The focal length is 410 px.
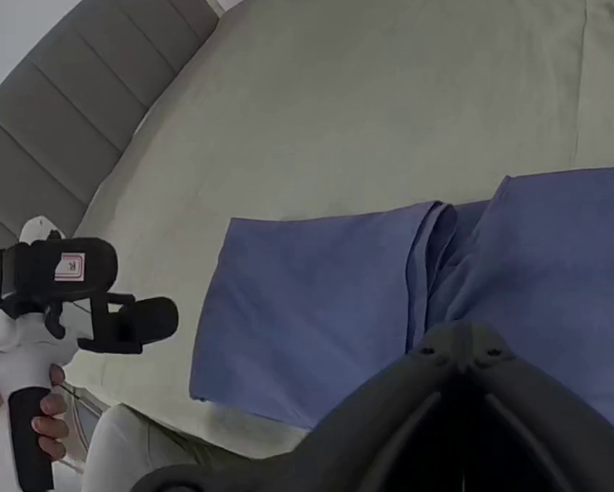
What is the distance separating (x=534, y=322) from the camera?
181mm

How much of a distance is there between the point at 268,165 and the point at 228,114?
223mm

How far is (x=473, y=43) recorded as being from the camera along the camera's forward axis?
0.366 meters

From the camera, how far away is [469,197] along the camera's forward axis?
0.923 feet

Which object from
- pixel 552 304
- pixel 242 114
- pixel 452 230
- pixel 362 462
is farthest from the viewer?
pixel 242 114

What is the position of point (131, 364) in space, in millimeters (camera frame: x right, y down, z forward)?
(-213, 142, 468)

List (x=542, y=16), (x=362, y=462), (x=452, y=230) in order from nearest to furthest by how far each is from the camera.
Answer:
(x=362, y=462), (x=452, y=230), (x=542, y=16)

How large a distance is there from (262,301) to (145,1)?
43.89 inches

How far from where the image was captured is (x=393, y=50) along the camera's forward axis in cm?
45.0

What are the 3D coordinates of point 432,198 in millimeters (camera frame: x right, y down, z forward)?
(95, -36, 304)

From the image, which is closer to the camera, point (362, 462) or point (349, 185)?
point (362, 462)

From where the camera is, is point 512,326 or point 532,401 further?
point 512,326

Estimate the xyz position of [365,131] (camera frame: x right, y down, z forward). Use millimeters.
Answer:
(56, -113, 398)

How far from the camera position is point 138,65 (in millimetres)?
1041

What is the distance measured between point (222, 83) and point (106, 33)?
49.0 centimetres

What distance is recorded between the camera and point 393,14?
19.86 inches

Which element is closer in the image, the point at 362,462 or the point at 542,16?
the point at 362,462

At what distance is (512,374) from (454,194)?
0.237m

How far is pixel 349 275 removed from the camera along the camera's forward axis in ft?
0.962

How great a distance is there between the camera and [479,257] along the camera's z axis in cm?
22.0

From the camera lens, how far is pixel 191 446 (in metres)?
0.430

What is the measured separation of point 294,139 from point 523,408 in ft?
1.447

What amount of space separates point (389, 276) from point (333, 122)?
23.7 centimetres
